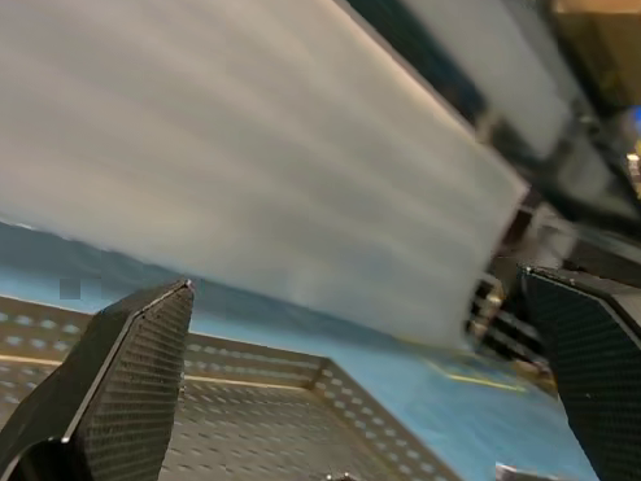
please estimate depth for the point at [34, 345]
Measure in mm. ~321 mm.
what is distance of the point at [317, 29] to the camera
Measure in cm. ~65.7 cm.
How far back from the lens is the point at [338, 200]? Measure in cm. ~80.9 cm.
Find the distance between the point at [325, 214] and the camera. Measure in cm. ~80.4 cm.
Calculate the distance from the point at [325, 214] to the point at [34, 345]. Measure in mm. ~530 mm.
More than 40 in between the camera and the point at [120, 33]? No.
